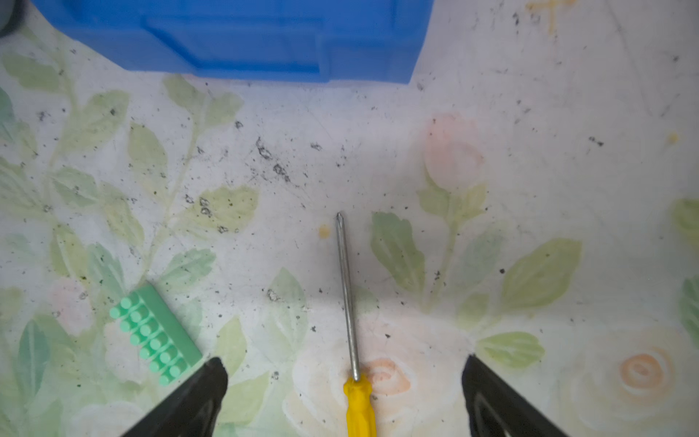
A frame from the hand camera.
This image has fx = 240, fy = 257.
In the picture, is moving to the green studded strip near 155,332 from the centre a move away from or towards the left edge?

Towards.

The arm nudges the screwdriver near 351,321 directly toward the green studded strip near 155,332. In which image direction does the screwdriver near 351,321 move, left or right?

Left.

